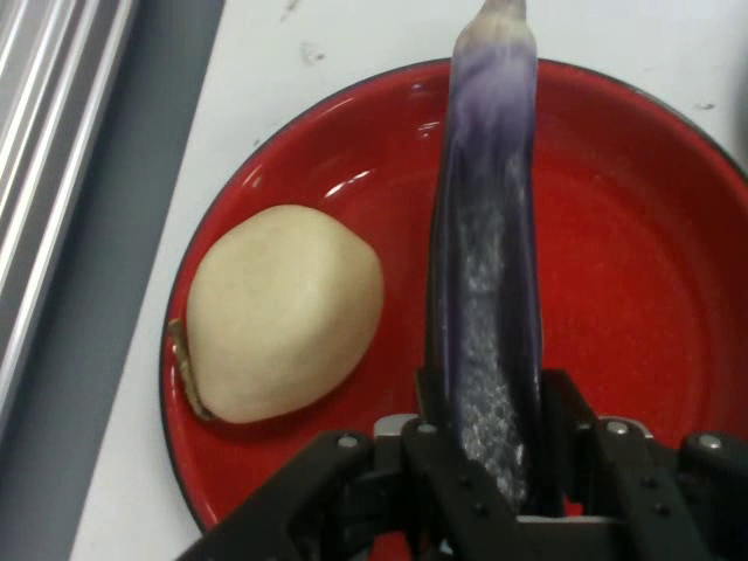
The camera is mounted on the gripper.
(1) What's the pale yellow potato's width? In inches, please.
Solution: approximately 2.9 inches
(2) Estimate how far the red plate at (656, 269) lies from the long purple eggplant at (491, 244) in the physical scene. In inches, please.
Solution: approximately 5.2 inches
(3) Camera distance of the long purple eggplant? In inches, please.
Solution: approximately 7.2 inches
